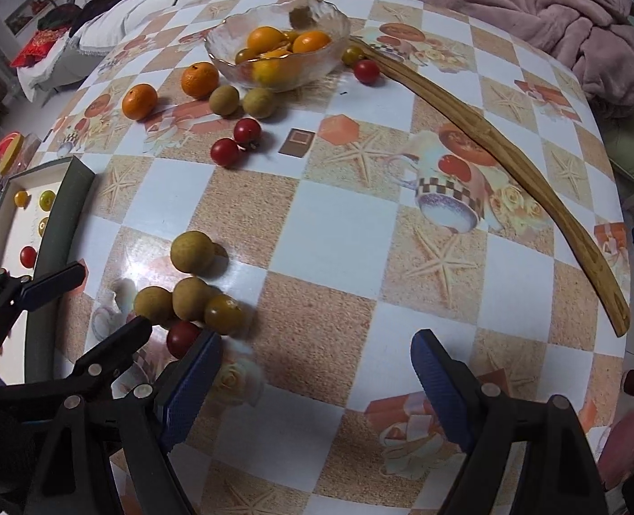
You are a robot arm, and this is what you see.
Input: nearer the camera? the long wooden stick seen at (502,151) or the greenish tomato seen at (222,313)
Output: the greenish tomato
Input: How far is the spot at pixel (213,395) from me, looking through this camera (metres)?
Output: around 0.143 metres
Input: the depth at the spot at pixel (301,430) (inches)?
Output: around 5.3 inches
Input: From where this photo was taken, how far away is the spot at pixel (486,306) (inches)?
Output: around 5.8 inches
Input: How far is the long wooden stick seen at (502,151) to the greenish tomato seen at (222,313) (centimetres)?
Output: around 22.4 centimetres
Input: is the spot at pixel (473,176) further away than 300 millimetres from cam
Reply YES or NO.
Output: NO
